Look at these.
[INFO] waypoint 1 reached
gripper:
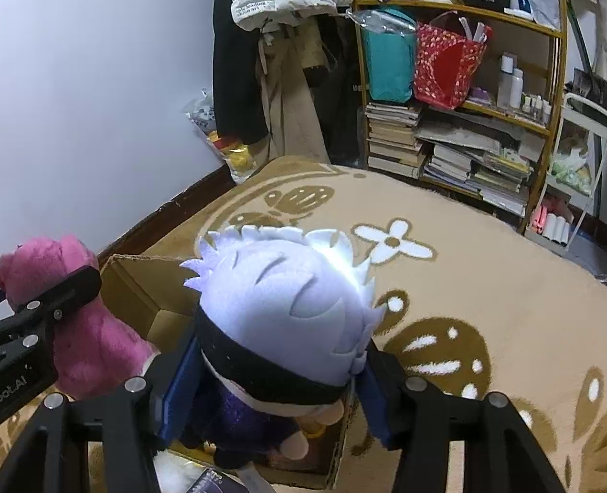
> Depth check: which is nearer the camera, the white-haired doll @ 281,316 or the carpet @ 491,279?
white-haired doll
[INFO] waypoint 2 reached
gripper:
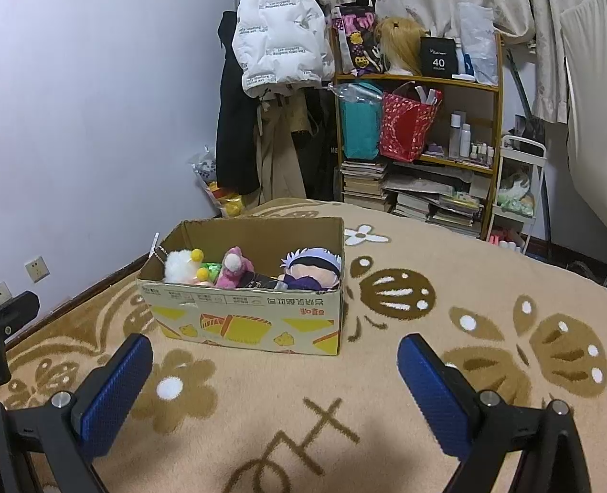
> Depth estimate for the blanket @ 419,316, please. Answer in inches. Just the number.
15
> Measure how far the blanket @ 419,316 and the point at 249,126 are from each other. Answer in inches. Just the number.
41
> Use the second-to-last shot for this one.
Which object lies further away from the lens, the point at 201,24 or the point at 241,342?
point at 201,24
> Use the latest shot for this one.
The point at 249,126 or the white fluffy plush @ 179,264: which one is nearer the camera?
white fluffy plush @ 179,264
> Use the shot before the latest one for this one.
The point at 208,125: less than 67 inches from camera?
yes
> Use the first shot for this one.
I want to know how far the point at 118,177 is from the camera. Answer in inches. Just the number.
37
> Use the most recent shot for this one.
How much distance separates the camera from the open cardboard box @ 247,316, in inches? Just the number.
12
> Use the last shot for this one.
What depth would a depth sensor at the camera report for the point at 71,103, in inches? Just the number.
30
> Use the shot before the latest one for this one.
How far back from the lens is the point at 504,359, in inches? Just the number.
9
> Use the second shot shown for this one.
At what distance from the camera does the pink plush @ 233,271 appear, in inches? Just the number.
14
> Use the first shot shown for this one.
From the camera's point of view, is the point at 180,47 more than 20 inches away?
yes
